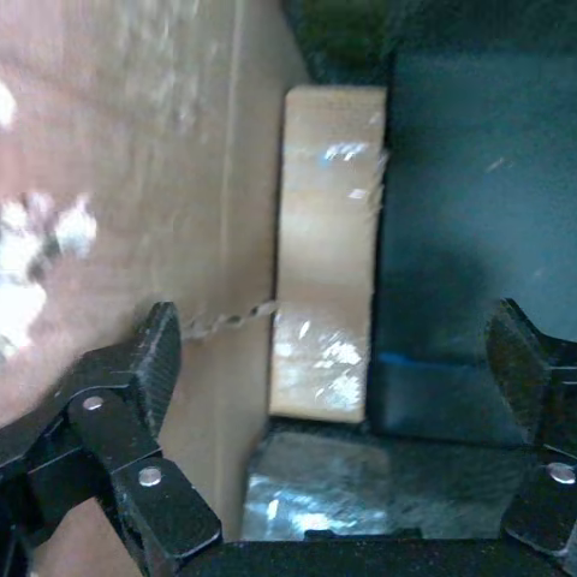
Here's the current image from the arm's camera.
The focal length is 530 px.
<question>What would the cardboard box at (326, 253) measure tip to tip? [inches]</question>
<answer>Looks like 7.4 in.</answer>
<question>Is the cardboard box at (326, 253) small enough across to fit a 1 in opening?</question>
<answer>Nope.</answer>
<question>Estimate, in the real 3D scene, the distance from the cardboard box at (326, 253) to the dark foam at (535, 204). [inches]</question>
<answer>Close to 4.9 in.</answer>
